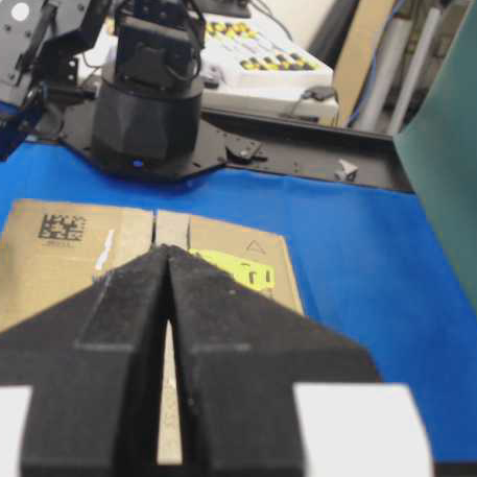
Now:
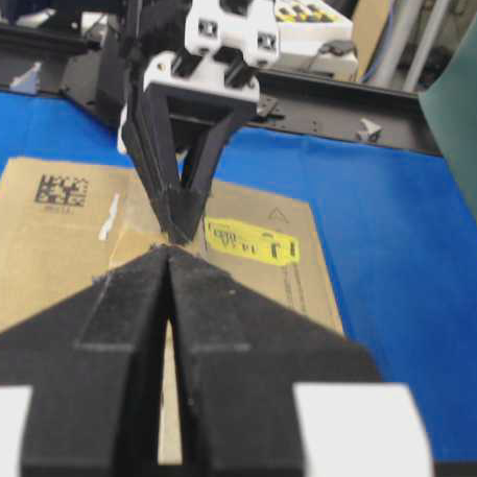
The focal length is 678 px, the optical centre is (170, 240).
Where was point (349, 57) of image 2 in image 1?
[330, 102]
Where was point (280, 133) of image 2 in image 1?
[263, 174]
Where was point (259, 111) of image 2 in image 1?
[243, 153]
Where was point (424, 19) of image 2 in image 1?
[407, 62]
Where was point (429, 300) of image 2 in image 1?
[400, 324]
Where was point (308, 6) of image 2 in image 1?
[291, 55]
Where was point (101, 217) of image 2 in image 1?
[98, 250]
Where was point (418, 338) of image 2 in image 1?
[388, 359]
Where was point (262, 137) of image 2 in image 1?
[245, 178]
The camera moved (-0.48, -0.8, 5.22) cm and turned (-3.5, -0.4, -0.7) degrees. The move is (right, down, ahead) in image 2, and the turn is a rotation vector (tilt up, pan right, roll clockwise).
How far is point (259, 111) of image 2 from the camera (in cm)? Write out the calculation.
Same point in image 1: (243, 153)
Lens distortion: small
Without the rotation = (243, 153) rotated by (3.5, 0.4, 0.7) degrees = (250, 111)
Disparity in x = 250 - 259 = -9 px, too small to triangulate
Estimated depth ≈ 81.1 cm
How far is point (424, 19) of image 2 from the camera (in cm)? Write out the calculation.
Same point in image 1: (407, 62)
Lens distortion: small
Without the rotation = (407, 62) rotated by (3.5, 0.4, 0.7) degrees = (419, 19)
Disparity in x = 419 - 424 = -5 px, too small to triangulate
Estimated depth ≈ 273.9 cm
